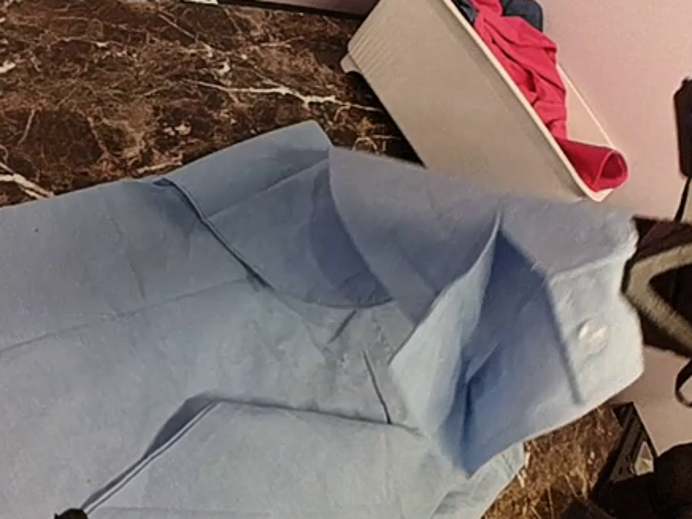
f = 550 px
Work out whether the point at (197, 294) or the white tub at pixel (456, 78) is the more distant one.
white tub at pixel (456, 78)
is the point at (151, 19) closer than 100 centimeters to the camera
yes
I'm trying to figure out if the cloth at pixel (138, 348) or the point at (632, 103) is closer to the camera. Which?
cloth at pixel (138, 348)
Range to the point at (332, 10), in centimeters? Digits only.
71.6
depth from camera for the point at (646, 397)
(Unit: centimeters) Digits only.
74.9
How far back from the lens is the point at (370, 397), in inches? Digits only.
16.3
